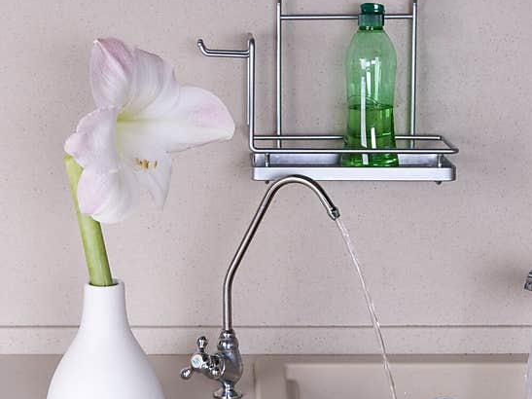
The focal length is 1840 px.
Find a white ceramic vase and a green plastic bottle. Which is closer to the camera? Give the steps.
White ceramic vase: at (104, 376), depth ≈ 209.9 cm
Green plastic bottle: at (370, 90), depth ≈ 231.7 cm
Comparison: 209.9 < 231.7
Closer to the camera: white ceramic vase
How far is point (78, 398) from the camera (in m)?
2.10
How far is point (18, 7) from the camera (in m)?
2.31
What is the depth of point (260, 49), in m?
2.33
